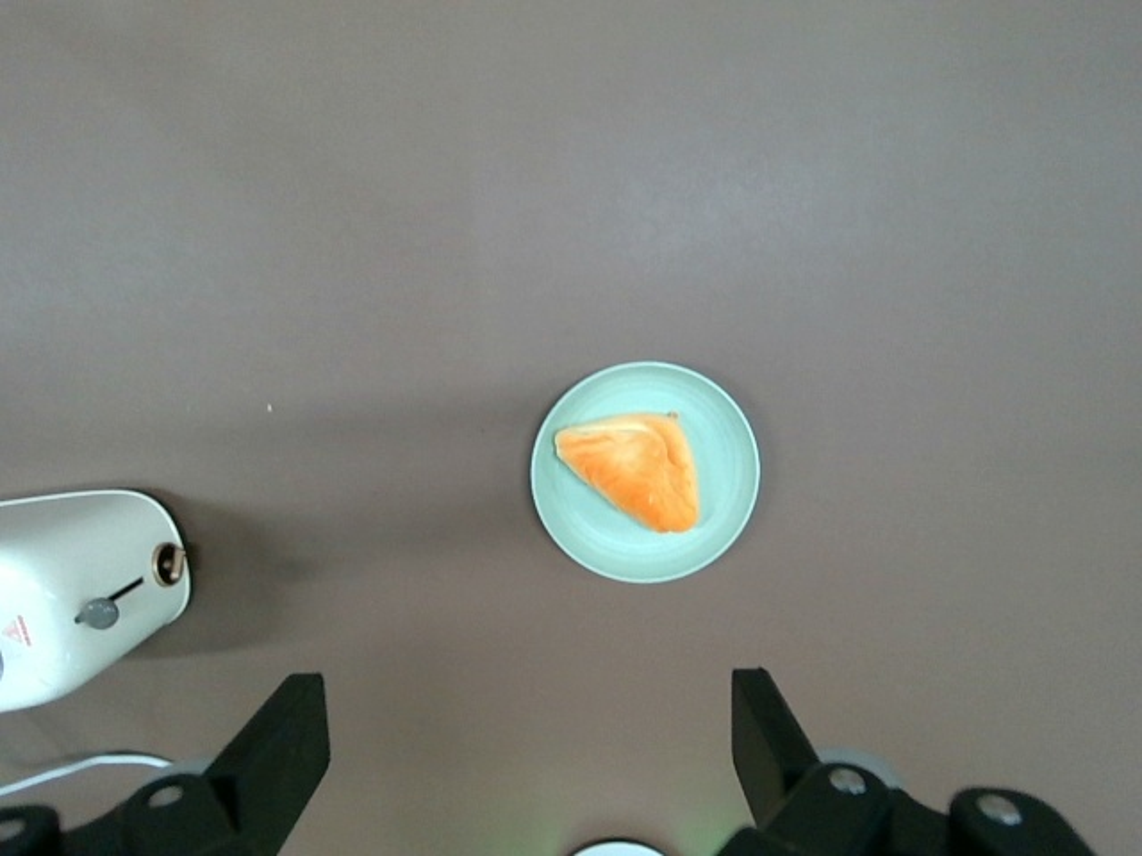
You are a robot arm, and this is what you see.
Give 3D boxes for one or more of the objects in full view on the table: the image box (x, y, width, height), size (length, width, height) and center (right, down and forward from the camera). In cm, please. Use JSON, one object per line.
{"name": "light green plate", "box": [532, 362, 230, 221], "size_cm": [19.9, 19.8, 1.9], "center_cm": [6.8, 4.2, 62.0]}

